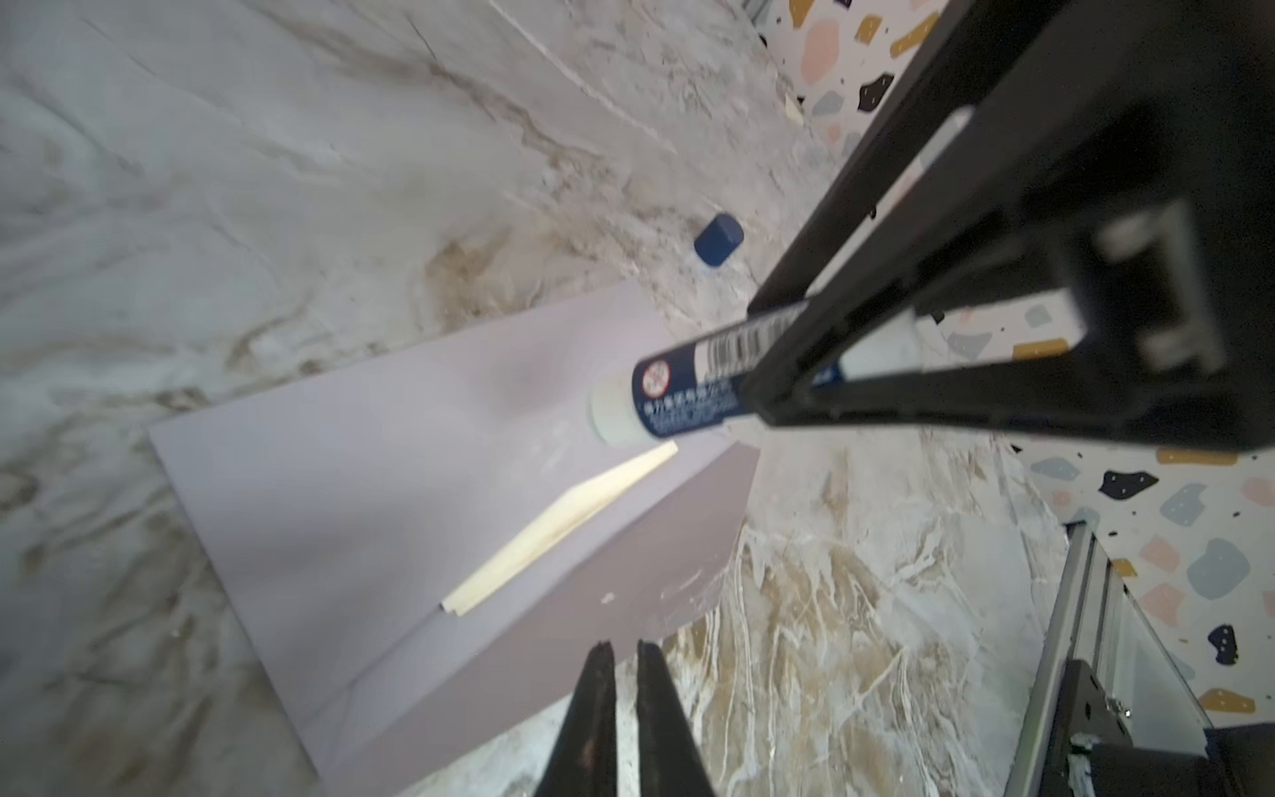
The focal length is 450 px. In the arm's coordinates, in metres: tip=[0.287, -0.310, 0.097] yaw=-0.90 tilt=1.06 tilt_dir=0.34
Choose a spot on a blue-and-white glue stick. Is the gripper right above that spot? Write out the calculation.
Blue-and-white glue stick: at (679, 391)
Spot straight below the gripper: (505, 684)
Offset right in the picture ≈ 0.013 m
Offset up in the picture ≈ 0.064 m
Picture right, in the arm's axes = (cos(yaw), sin(yaw)) = (cos(-0.90), sin(-0.90)) = (0.622, -0.783)
Picture up, in the arm's axes = (-sin(yaw), cos(yaw)) = (0.783, 0.622)
Move = offset right × picture right + offset up × picture up = 0.013 × (0.622, -0.783) + 0.064 × (0.783, 0.622) = (0.058, 0.030) m
Target = tip + move = (0.287, -0.310) + (0.058, 0.030) = (0.345, -0.280) m
Distance to move = √(0.058² + 0.030²) = 0.065 m
Lined up (within 0.02 m)? 0.065 ≥ 0.02, so no
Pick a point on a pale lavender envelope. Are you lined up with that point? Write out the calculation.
Pale lavender envelope: at (356, 483)
Spot straight below the gripper: (505, 684)
Offset right in the picture ≈ -0.061 m
Offset up in the picture ≈ 0.058 m
Picture right, in the arm's axes = (cos(yaw), sin(yaw)) = (cos(-0.90), sin(-0.90)) = (0.622, -0.783)
Picture up, in the arm's axes = (-sin(yaw), cos(yaw)) = (0.783, 0.622)
Move = offset right × picture right + offset up × picture up = -0.061 × (0.622, -0.783) + 0.058 × (0.783, 0.622) = (0.007, 0.084) m
Target = tip + move = (0.287, -0.310) + (0.007, 0.084) = (0.294, -0.226) m
Distance to move = √(0.007² + 0.084²) = 0.084 m
Lined up (within 0.02 m)? 0.084 ≥ 0.02, so no
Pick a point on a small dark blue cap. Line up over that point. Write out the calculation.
Small dark blue cap: at (719, 239)
Spot straight below the gripper: (505, 684)
Offset right in the picture ≈ 0.107 m
Offset up in the picture ≈ 0.244 m
Picture right, in the arm's axes = (cos(yaw), sin(yaw)) = (cos(-0.90), sin(-0.90)) = (0.622, -0.783)
Picture up, in the arm's axes = (-sin(yaw), cos(yaw)) = (0.783, 0.622)
Move = offset right × picture right + offset up × picture up = 0.107 × (0.622, -0.783) + 0.244 × (0.783, 0.622) = (0.258, 0.068) m
Target = tip + move = (0.287, -0.310) + (0.258, 0.068) = (0.545, -0.242) m
Distance to move = √(0.258² + 0.068²) = 0.267 m
Lined up to begin with (within 0.02 m)? 0.267 ≥ 0.02, so no
